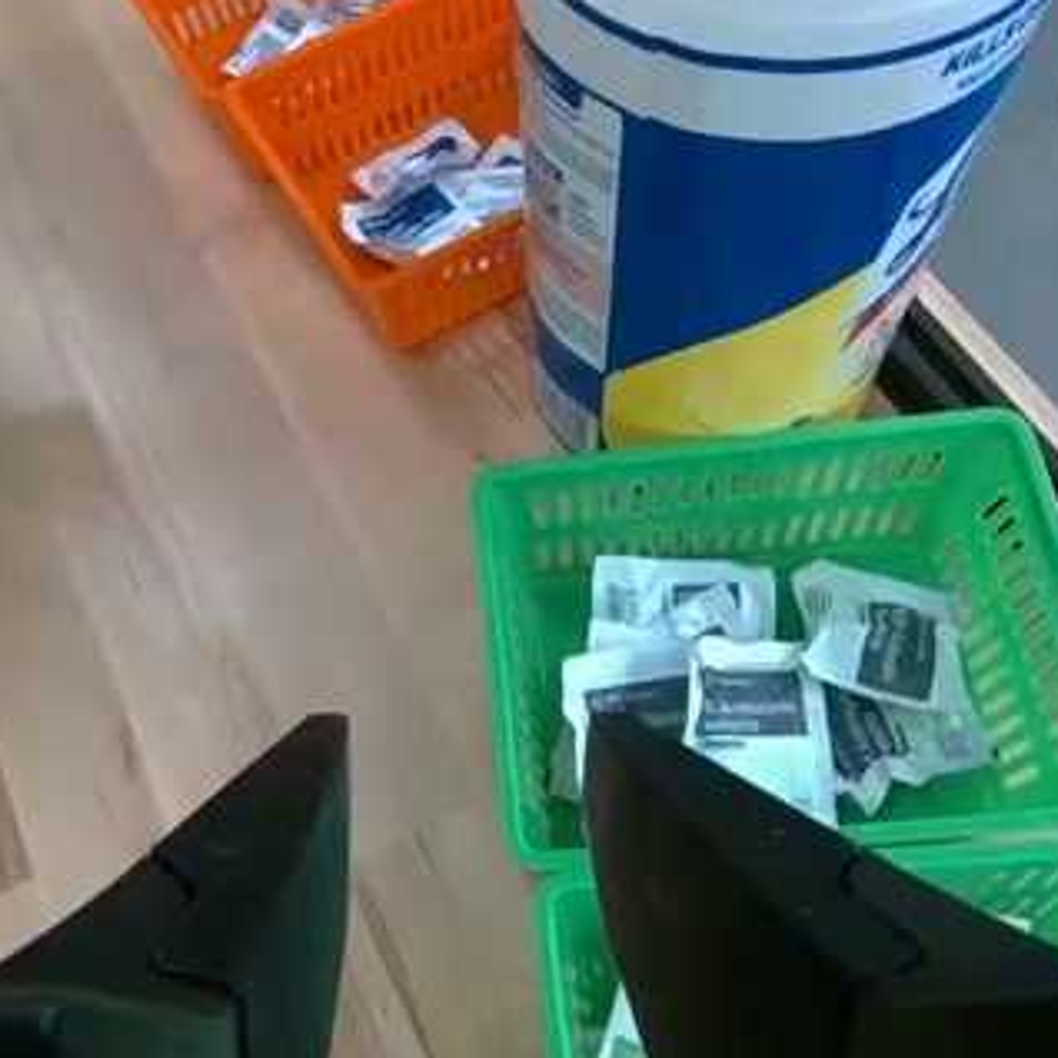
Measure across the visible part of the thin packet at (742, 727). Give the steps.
Actual size ≈ 3.9 cm
Edge pixels: (686, 724), (823, 733)
Size in the image = sqrt((823 - 686)^2 + (733 - 724)^2) = 137 px
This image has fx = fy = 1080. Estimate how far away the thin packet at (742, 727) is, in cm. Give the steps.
Depth = focal length * actual size / size in the image = 1080 * 3.9 / 137 = 30.7 cm
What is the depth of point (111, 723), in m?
0.349
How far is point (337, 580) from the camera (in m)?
0.361
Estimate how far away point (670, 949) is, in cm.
8.2
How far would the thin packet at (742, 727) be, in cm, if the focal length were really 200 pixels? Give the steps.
Depth = focal length * actual size / size in the image = 200 * 3.9 / 137 = 5.7 cm
